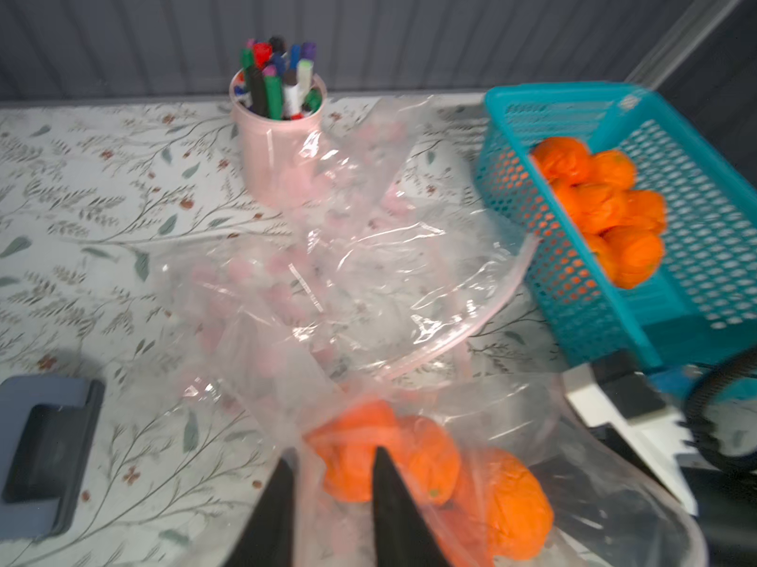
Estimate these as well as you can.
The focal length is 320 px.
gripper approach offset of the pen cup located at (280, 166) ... 11 in
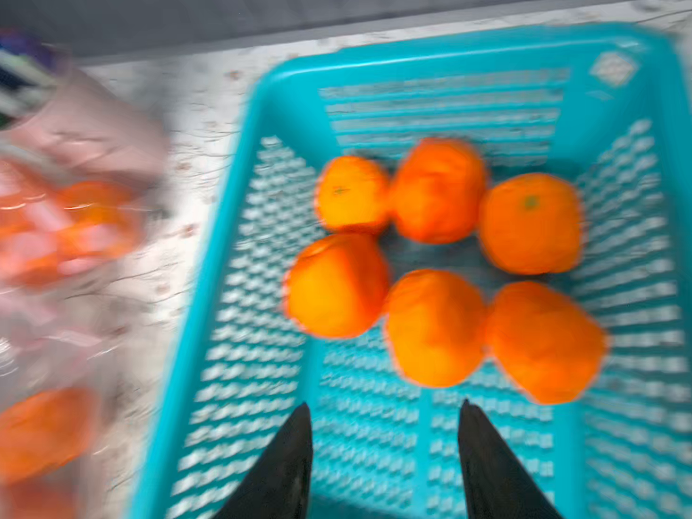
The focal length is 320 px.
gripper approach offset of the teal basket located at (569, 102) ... 7 in
